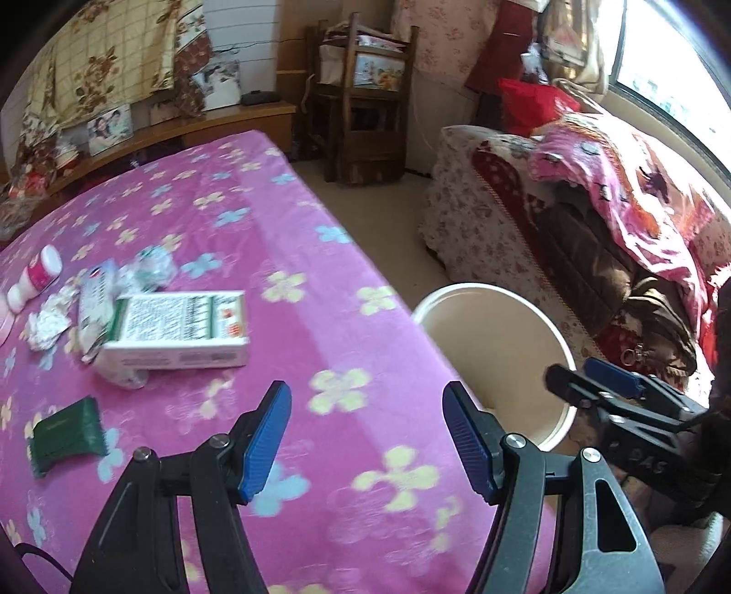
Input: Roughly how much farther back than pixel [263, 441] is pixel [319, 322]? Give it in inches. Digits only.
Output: 5.4
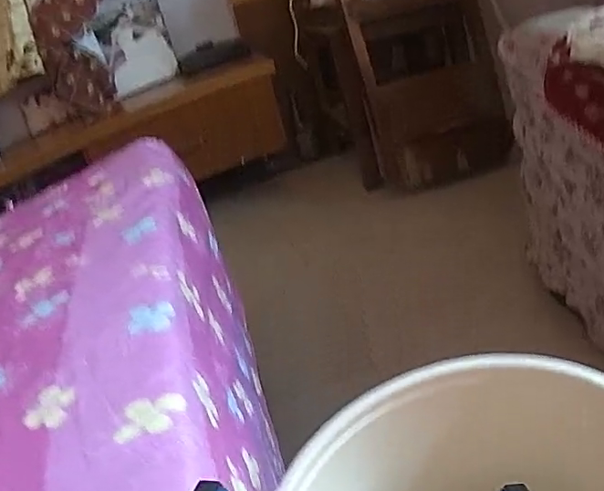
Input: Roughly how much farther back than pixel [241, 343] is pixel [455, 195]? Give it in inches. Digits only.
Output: 28.7
